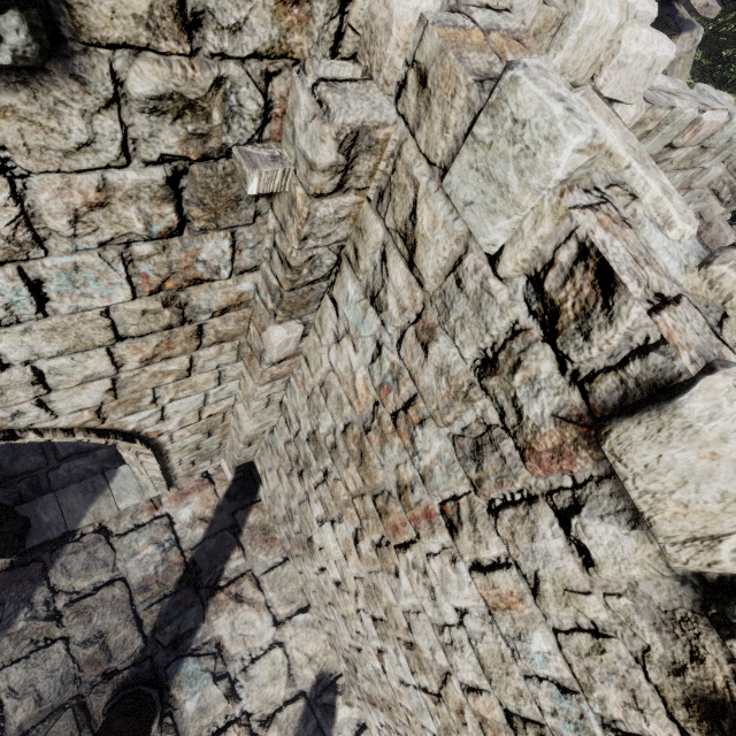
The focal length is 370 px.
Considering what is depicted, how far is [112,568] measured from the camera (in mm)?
5699

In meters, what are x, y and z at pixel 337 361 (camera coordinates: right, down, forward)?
(-0.23, -0.05, 2.79)

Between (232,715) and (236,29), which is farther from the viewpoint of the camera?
(232,715)

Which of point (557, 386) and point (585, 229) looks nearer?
point (585, 229)

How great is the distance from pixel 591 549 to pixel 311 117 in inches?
82.3

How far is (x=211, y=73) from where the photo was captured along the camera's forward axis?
4.69 ft

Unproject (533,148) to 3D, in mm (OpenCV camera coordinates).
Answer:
(512, -680, 1142)

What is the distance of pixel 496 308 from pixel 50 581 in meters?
7.34

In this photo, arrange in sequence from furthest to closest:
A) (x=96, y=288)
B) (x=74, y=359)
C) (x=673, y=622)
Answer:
(x=74, y=359) > (x=96, y=288) > (x=673, y=622)

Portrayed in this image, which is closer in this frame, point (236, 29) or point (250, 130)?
point (236, 29)

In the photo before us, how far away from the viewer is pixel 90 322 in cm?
217

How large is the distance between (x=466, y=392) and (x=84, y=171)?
6.17 feet

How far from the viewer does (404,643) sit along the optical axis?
324cm

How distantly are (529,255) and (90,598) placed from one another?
24.1ft

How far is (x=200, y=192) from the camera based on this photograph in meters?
1.83

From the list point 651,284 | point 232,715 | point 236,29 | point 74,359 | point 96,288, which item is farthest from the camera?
point 232,715

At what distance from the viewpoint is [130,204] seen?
1.70 metres

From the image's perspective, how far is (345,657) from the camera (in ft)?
17.8

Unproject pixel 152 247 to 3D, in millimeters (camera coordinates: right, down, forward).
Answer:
(-1145, -638, 1954)

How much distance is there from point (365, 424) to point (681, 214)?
2047 millimetres

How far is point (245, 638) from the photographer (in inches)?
232

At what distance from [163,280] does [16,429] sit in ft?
6.03

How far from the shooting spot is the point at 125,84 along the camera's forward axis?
1.33 meters
